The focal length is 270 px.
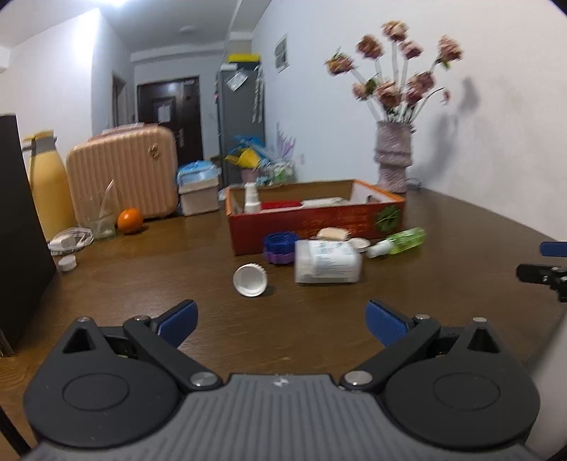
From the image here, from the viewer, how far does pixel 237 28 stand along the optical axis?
2.90m

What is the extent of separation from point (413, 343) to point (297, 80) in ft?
7.57

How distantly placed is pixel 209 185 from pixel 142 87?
4.70 meters

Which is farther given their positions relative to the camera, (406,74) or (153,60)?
(153,60)

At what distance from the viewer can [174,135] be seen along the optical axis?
4.31 meters

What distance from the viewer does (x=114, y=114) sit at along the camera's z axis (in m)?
2.98

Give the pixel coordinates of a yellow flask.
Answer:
[50, 188]

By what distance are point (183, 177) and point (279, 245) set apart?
37.1 cm

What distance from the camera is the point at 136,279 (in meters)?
0.37

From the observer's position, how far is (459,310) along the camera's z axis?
26.9cm

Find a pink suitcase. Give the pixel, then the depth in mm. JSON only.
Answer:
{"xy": [124, 170], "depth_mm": 561}

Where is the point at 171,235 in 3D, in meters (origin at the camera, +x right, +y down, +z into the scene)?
(-0.240, -0.002, 0.538)

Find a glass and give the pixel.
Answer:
[99, 220]

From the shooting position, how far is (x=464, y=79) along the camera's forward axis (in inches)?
24.12

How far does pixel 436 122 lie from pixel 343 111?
2.454 feet

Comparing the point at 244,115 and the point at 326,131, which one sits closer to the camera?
the point at 326,131

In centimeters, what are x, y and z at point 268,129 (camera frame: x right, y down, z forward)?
(-16.2, -126.0, 294.8)

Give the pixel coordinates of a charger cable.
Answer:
(69, 241)

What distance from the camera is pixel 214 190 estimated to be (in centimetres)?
66.8

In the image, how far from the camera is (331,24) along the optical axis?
1.27m

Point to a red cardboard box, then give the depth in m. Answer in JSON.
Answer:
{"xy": [315, 216], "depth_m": 0.439}

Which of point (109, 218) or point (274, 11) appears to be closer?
point (109, 218)

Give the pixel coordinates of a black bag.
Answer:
(18, 231)
